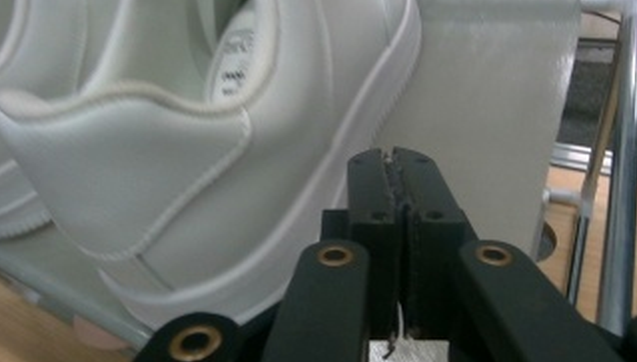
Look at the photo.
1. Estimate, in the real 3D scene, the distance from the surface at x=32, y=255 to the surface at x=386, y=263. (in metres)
0.206
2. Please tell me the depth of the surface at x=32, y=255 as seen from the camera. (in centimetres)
22.0
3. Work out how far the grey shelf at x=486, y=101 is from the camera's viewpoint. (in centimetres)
21.2
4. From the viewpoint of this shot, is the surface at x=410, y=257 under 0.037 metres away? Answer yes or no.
No.
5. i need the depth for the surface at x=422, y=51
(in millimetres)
254
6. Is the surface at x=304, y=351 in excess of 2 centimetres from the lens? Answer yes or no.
Yes.
